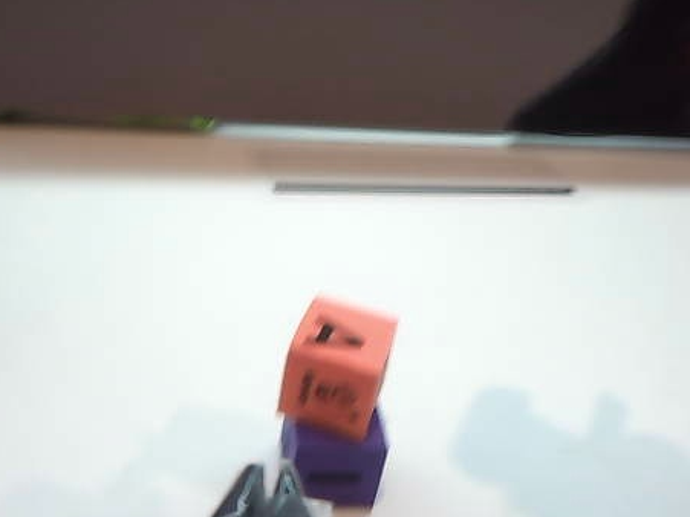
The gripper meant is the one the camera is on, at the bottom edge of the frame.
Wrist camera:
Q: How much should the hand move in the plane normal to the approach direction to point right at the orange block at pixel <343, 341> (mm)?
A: Right: 10 mm, then down: 158 mm
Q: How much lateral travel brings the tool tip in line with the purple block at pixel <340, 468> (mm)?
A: Right: 9 mm
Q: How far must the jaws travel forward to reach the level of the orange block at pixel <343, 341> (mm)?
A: 225 mm
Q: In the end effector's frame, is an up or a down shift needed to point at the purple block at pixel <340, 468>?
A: Down
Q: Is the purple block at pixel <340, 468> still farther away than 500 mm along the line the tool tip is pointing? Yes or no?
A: No
